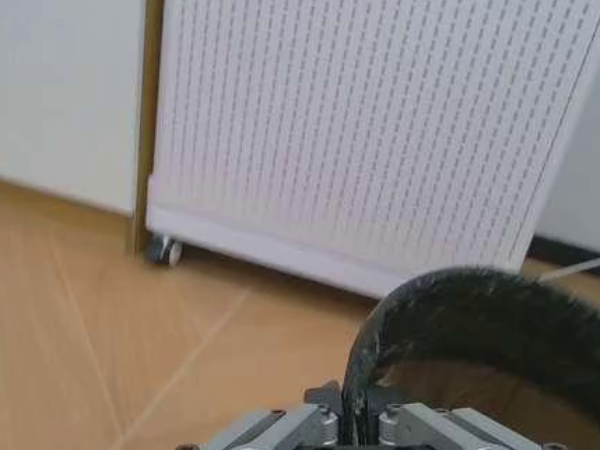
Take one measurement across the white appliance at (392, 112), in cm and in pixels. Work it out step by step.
Physical span: about 52.6 cm
Edge pixels: (160, 112), (576, 112)
Apparent span = 576 - 160 = 416 px
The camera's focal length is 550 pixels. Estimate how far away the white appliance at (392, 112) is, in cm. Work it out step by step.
Depth = focal length * physical span / apparent span = 550 * 52.6 / 416 = 69.5 cm
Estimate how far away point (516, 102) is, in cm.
63.8
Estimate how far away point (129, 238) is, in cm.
83.8
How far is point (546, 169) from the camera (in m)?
0.666
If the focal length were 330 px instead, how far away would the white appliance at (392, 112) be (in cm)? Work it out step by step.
Depth = focal length * physical span / apparent span = 330 * 52.6 / 416 = 41.7 cm
